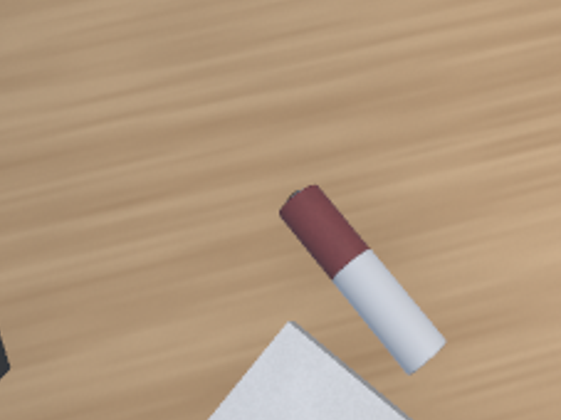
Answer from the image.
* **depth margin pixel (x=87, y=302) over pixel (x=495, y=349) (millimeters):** 22
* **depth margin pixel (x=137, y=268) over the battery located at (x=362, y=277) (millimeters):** 22
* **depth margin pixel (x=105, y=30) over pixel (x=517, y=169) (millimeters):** 27
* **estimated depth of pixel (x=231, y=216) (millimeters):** 149
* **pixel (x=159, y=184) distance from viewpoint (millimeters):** 154
